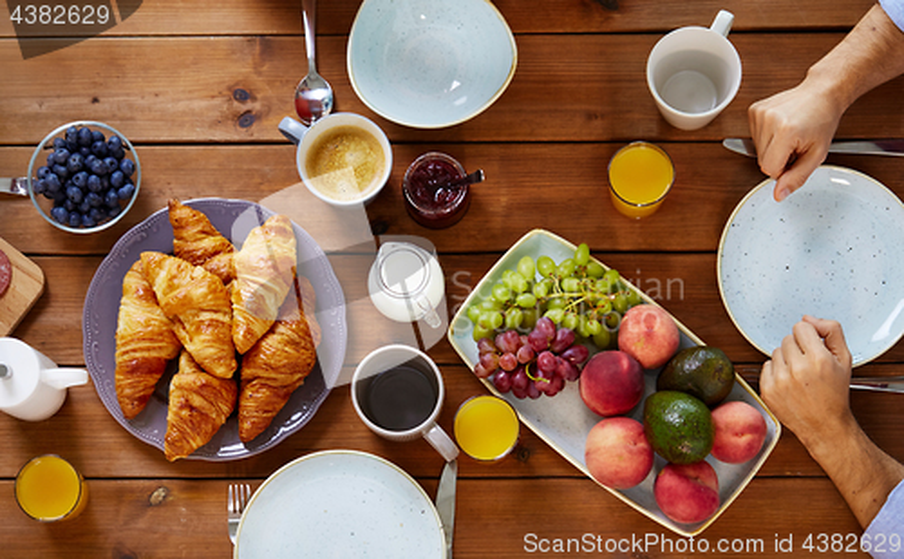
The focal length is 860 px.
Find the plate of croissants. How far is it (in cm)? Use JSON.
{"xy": [214, 330], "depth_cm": 83.4}
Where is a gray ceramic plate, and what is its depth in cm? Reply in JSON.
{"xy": [156, 409], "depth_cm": 86.2}
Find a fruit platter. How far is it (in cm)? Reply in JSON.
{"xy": [583, 364], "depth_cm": 86.1}
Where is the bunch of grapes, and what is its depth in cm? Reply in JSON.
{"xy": [557, 299], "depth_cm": 83.7}
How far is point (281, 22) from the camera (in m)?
0.944
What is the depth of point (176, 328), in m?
0.849
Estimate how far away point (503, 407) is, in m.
0.853
